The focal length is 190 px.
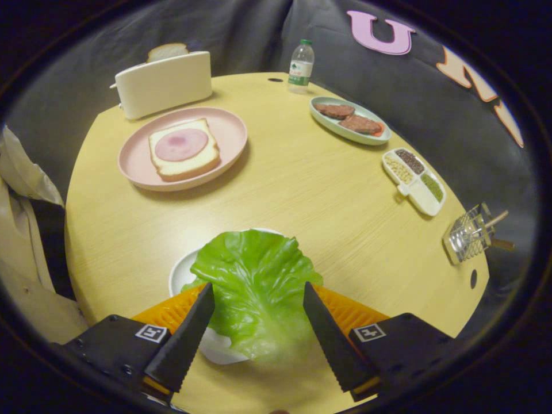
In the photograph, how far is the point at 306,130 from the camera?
1.134 ft

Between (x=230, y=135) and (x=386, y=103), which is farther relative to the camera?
(x=386, y=103)

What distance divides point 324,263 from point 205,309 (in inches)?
5.58

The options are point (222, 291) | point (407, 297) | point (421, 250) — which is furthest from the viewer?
point (421, 250)

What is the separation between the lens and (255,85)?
469 mm

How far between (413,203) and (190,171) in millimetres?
360

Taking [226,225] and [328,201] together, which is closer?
[226,225]

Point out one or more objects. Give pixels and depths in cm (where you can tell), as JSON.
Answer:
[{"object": "pink plate", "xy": [232, 123], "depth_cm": 28.2}, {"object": "clear holder", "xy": [468, 234]}, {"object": "small white tray", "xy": [179, 273], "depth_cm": 16.0}, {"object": "pale green dish", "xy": [321, 118], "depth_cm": 33.5}, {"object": "round yellow table", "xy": [295, 184], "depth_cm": 26.0}, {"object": "big green lettuce leaf", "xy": [255, 287], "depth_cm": 13.7}]

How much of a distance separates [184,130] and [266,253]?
249 mm

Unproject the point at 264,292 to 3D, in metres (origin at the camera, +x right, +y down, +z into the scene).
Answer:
(-0.008, 0.078, 0.135)

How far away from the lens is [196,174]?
22.1cm

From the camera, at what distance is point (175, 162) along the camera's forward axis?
0.22 meters

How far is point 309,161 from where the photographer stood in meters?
0.29

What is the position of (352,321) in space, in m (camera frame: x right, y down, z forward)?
(0.045, 0.073, 0.081)

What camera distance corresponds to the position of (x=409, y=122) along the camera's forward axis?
0.40 meters

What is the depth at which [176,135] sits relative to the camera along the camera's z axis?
243 millimetres

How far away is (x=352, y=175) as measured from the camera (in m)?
0.29

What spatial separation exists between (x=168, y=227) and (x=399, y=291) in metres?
0.32
